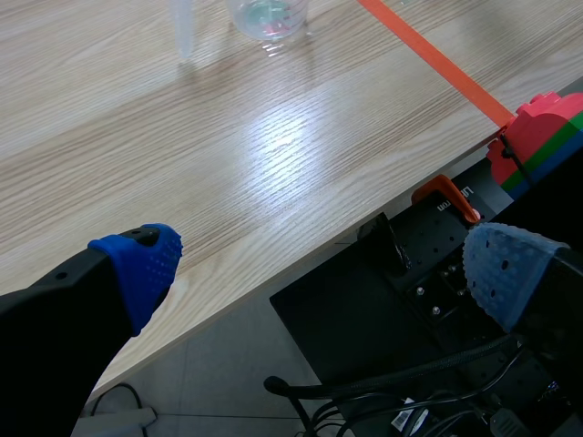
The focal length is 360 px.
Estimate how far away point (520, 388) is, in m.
0.417
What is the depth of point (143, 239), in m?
0.097
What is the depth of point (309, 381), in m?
0.887
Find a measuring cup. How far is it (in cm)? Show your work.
Position in the image: (266, 20)
Edge pixels: (233, 20), (304, 20)
Span in pixels = 304 − 233 = 71 px
Actual span ≈ 6.7 cm
Depth = focal length × actual span ÷ span in pixels = 360 × 6.7 ÷ 71 = 34.0 cm
